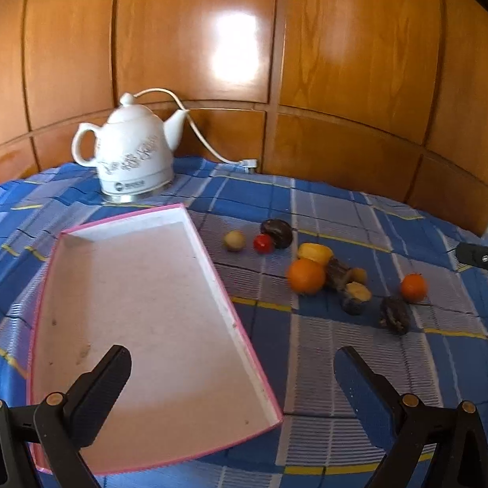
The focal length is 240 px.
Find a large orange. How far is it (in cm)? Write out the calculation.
Location: (305, 275)
Endpoints: (306, 258), (306, 294)
Span in the image = 294 - 258 = 36 px
Real span ≈ 3.7 cm
Depth = focal length * real span / span in the image = 240 * 3.7 / 36 = 24.7 cm
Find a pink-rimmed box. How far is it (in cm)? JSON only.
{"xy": [135, 280], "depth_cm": 26.0}
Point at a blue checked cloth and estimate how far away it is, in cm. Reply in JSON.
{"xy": [323, 448], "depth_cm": 14.5}
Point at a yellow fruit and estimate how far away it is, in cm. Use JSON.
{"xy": [320, 254], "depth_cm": 28.2}
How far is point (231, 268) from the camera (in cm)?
28.5
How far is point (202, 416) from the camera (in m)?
0.163
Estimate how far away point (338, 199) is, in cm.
45.3
